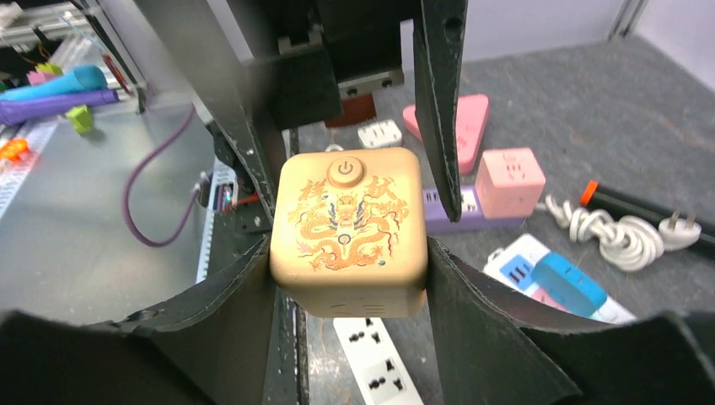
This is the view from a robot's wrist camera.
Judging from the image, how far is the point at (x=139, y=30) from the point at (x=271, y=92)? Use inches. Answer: Around 25.4 inches.
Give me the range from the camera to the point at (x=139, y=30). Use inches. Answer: Around 25.9 inches.
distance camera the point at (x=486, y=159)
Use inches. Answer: Around 17.0 inches.
